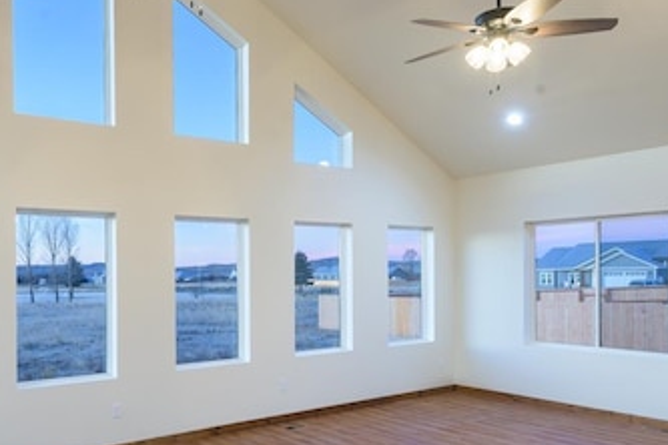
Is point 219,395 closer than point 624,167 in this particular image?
Yes

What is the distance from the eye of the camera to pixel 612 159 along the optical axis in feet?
22.6

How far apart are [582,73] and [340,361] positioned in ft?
11.8

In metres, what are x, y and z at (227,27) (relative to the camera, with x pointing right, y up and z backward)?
(-1.09, 1.91, -5.88)

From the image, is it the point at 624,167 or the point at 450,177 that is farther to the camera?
the point at 450,177

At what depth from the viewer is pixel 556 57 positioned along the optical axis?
572 centimetres

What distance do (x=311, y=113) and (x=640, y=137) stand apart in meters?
3.24

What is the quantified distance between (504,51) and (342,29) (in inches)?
95.1

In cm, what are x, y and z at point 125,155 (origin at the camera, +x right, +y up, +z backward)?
(-182, 59, -490)

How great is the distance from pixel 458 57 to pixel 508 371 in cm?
382

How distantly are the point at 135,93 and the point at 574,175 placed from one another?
487 centimetres

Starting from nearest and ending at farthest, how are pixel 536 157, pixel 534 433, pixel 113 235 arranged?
pixel 113 235 → pixel 534 433 → pixel 536 157

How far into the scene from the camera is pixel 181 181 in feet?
17.3

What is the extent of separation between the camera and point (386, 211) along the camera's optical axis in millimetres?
7231

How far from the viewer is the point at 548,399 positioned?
712cm

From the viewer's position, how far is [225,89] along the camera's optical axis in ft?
19.4

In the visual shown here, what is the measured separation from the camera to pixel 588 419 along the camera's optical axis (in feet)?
21.3

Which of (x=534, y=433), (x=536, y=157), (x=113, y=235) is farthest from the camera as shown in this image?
(x=536, y=157)

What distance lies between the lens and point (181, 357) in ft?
17.2

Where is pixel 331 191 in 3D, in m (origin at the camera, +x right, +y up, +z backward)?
(-0.07, 0.33, -6.64)

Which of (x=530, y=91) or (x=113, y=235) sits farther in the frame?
(x=530, y=91)

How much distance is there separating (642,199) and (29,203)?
19.5ft

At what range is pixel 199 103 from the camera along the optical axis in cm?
563
